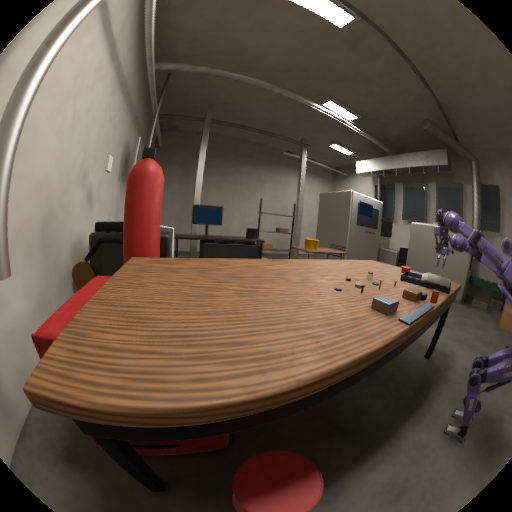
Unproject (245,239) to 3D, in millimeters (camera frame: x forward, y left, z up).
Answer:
(3858, 207, 325)

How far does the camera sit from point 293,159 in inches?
298.21

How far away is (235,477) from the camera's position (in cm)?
34.4

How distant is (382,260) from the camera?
500.7cm

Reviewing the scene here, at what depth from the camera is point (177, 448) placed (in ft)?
1.706

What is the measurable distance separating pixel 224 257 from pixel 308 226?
18.556ft

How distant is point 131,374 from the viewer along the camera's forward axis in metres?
0.266

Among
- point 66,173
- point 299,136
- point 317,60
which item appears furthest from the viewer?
point 299,136

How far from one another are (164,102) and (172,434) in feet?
20.394

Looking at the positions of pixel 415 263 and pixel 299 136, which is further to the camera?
pixel 299 136

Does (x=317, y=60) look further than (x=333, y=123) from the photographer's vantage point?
No

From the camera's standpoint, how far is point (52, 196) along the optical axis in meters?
0.905

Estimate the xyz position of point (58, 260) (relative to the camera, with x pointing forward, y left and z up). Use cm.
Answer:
(108.4, 171.0, -3.9)

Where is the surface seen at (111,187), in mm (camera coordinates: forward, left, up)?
(2323, 2223, 1054)

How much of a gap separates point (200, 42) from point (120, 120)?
2009mm

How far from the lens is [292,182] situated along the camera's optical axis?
25.429ft

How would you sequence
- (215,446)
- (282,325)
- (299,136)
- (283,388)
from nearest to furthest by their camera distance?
(283,388)
(282,325)
(215,446)
(299,136)

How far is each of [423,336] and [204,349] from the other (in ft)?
8.967

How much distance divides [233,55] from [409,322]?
4.480 meters

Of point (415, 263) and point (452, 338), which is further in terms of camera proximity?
point (415, 263)

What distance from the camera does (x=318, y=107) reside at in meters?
3.392

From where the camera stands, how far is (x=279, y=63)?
2.473 meters

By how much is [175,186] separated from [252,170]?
292.5 cm
